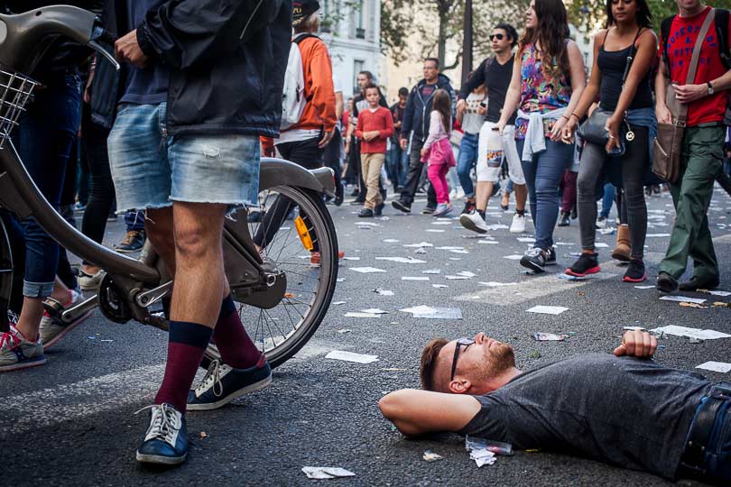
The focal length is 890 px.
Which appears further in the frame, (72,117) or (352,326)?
(352,326)

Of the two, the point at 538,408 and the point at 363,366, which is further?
the point at 363,366

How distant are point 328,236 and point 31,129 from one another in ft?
4.54

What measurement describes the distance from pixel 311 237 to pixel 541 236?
11.4ft

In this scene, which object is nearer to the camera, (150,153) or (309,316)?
(150,153)

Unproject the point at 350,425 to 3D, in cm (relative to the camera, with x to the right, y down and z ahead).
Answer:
(-5, 64, 313)

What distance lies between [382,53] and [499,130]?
1549 inches

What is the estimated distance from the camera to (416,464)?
2758mm

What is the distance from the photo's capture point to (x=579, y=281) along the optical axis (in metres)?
6.52

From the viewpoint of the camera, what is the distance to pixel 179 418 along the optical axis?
277cm

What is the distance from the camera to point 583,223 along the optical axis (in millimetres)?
6734

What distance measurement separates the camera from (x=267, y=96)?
2.91 m

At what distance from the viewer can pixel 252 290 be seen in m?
3.58

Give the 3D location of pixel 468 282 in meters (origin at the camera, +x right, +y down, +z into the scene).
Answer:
(0.75, 0.29, 6.46)

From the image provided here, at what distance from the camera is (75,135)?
4.11 meters

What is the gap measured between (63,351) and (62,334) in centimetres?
15

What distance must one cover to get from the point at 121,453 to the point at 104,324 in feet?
6.99

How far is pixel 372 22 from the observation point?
4572 cm

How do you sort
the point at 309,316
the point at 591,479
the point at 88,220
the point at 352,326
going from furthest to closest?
the point at 88,220 > the point at 352,326 > the point at 309,316 > the point at 591,479

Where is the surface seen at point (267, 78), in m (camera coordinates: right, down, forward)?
(-0.32, -0.54, 2.91)

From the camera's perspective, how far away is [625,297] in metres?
5.87

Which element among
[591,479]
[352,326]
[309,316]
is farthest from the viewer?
[352,326]

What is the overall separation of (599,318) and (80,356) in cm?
286
